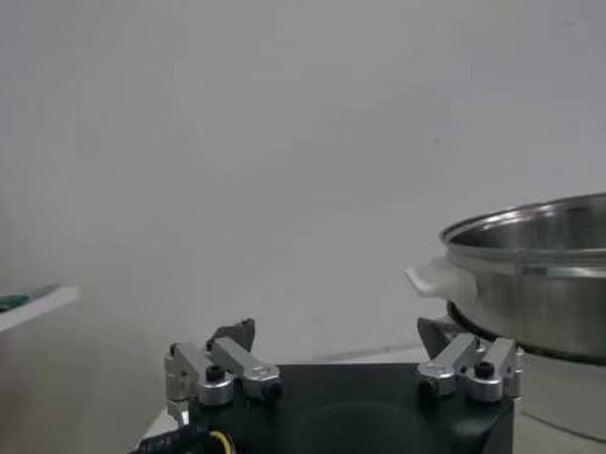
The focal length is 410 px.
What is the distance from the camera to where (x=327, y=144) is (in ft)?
2.132

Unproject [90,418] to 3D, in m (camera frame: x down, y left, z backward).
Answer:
(0.343, 0.379, -0.727)

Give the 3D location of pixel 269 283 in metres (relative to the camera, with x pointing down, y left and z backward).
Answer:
(0.094, 0.055, -0.680)

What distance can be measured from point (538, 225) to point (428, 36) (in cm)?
34.6

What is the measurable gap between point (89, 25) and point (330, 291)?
0.582 m

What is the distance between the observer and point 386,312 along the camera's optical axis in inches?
26.34

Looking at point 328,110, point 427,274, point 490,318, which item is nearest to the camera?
point 490,318

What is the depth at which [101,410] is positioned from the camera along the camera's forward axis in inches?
28.51

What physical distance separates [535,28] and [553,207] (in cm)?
32.8

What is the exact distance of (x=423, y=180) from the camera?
2.107ft

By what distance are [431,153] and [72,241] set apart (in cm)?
61.6

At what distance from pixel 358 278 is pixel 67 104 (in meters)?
0.559

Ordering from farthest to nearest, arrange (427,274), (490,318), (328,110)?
(328,110) → (427,274) → (490,318)

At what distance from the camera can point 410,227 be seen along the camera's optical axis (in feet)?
2.138

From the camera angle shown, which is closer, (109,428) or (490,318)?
(490,318)

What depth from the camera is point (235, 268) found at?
682 mm

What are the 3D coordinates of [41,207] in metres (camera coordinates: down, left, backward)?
(-0.032, 0.443, -0.697)

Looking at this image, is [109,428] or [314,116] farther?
[109,428]

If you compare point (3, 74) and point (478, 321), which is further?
point (3, 74)

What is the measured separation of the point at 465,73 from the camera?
0.620m

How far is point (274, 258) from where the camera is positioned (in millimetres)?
675

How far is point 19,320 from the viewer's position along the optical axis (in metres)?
0.480

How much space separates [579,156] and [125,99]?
730 mm
